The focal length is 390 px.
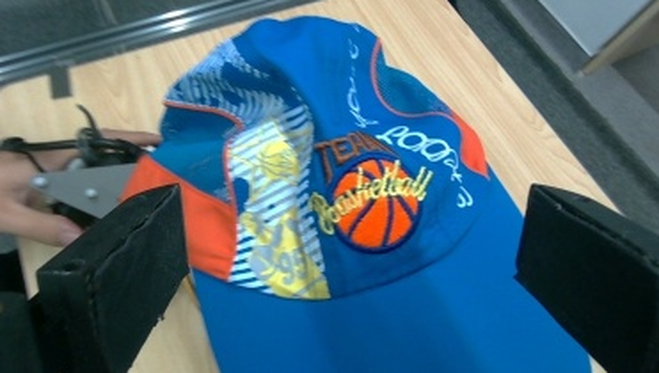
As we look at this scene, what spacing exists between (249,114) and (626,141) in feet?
4.947

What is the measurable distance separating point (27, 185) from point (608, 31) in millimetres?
1569

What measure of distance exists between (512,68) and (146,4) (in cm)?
131.0

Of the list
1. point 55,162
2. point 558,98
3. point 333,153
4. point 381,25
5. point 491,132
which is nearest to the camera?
point 333,153

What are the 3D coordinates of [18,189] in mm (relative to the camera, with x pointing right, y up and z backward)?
(-236, -2, -283)

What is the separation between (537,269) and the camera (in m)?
0.088

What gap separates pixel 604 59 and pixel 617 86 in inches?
4.49

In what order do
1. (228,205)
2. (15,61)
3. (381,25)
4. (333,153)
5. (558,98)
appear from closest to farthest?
(333,153) < (228,205) < (381,25) < (15,61) < (558,98)

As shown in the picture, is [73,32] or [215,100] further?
[73,32]

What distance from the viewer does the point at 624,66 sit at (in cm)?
142.8

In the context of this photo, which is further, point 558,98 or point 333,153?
point 558,98

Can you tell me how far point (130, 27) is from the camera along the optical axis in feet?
4.080

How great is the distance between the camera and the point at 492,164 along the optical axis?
46.4cm

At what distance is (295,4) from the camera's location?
142.2cm

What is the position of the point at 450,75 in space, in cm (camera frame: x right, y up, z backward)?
(16.0, 14.7, -51.1)

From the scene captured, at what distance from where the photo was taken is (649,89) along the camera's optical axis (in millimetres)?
1394

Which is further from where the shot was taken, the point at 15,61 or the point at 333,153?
the point at 15,61

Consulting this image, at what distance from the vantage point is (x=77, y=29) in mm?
1227

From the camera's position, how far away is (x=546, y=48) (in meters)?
1.404

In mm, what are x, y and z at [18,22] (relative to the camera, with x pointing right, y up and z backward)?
(-1018, 538, -1208)

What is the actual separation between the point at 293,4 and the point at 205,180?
1.419m

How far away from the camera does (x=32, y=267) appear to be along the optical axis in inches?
13.75

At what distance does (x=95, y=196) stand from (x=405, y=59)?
407 mm
